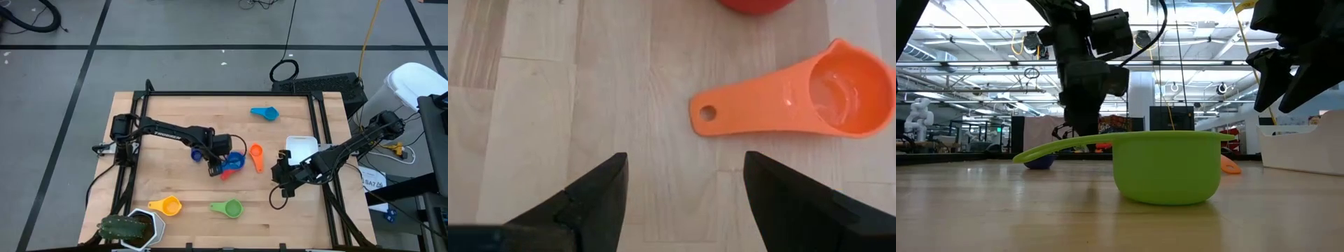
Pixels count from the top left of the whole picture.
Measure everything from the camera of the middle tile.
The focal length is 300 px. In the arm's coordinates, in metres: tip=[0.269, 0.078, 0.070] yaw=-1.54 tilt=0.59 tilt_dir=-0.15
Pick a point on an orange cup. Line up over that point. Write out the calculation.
Orange cup: at (803, 102)
Going straight down, the gripper lands at: (658, 168)
Offset right in the image ~ 0.087 m
Offset up in the image ~ 0.039 m
Image right, in the arm's axes = (cos(yaw), sin(yaw)) = (cos(-1.54), sin(-1.54)) = (0.031, -1.000)
Image up, in the arm's axes = (-sin(yaw), cos(yaw)) = (1.000, 0.031)
Move = offset right * image right + offset up * image up = 0.087 * (0.031, -1.000) + 0.039 * (1.000, 0.031) = (0.042, -0.086) m
Target = tip + move = (0.269, 0.078) + (0.042, -0.086) = (0.311, -0.008) m
Length of the move = sqrt(0.042**2 + (-0.086)**2) = 0.096 m
Already lined up (within 0.02 m)? 0.096 >= 0.02, so no
